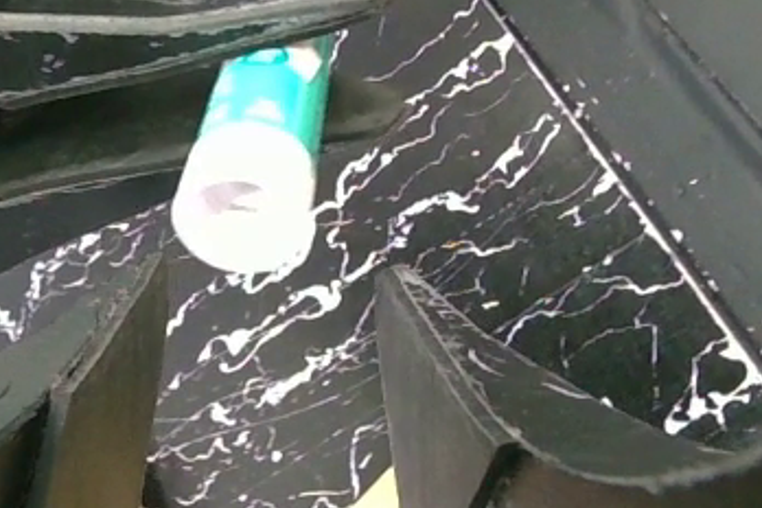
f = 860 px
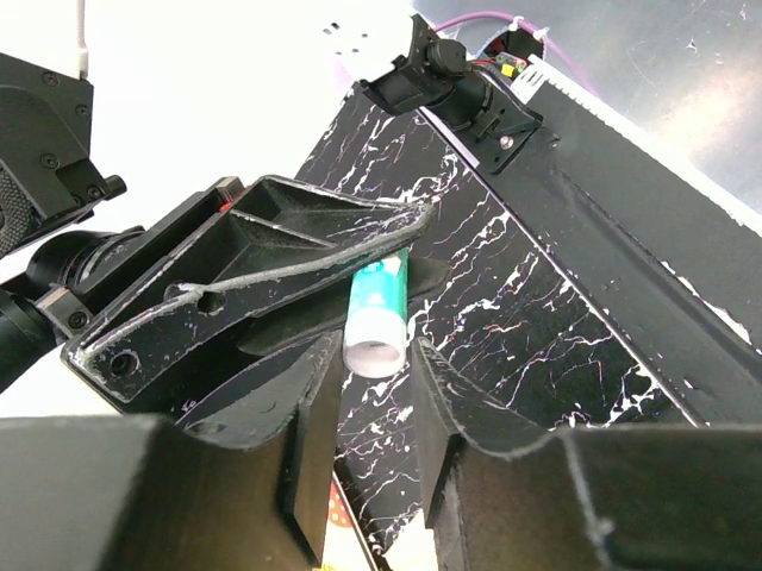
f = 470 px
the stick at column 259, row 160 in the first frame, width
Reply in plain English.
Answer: Edge to edge, the stick at column 259, row 160 in the first frame spans 19 mm.
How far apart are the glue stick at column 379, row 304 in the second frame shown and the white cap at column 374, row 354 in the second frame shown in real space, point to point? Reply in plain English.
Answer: The distance separating the glue stick at column 379, row 304 in the second frame shown and the white cap at column 374, row 354 in the second frame shown is roughly 16 mm.
